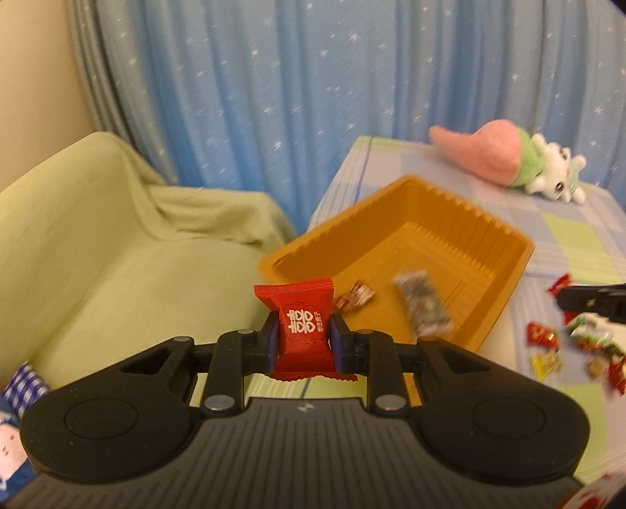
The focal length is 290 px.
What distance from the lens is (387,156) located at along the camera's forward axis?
2.019 ft

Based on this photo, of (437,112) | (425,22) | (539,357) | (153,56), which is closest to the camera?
(539,357)

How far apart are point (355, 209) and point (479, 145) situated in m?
0.342

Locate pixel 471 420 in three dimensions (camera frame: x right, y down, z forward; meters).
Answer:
(0.036, 0.038, 0.048)

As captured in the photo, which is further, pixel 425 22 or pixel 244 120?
pixel 244 120

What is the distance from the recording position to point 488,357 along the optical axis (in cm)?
25.6

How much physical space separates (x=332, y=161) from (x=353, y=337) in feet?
2.664

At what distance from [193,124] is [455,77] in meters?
0.835

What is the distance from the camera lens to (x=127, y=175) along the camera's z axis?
89.0 centimetres

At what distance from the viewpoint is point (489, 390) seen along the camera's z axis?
0.057 m

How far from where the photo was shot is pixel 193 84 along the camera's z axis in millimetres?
796

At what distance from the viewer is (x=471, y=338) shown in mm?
212

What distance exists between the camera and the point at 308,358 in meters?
0.132

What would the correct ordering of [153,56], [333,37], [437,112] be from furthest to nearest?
[153,56]
[437,112]
[333,37]

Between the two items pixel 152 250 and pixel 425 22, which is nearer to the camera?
pixel 425 22

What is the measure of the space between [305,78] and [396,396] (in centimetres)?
81.8

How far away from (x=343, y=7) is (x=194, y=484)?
818 mm

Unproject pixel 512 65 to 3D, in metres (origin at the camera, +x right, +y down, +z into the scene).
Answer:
(0.492, -0.434, 0.457)

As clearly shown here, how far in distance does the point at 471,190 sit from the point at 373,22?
1.535 ft

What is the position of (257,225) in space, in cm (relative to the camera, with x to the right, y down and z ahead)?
(-14.8, -7.0, 87.9)

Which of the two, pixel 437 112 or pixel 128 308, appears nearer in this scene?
pixel 437 112

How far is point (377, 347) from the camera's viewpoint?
9.0 cm

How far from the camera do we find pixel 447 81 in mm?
604
